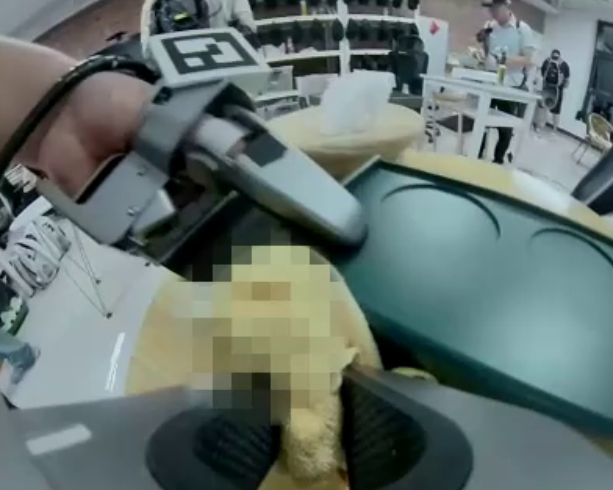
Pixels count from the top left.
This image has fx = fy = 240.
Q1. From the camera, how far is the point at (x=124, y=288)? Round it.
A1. The camera is 130 cm from the point at (x=124, y=288).

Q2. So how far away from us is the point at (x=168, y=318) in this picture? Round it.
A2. 20 cm or so.

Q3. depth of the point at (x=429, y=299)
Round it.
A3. It's 11 cm away.

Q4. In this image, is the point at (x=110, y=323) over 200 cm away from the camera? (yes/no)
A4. no

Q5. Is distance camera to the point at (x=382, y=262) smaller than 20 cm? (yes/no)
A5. yes

